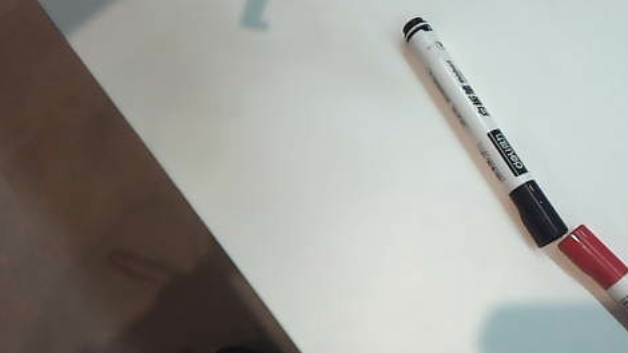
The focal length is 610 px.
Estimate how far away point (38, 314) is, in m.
1.315
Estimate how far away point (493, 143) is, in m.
0.320
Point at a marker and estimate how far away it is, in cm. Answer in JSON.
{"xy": [540, 217], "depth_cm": 30.3}
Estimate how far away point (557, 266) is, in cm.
30.8
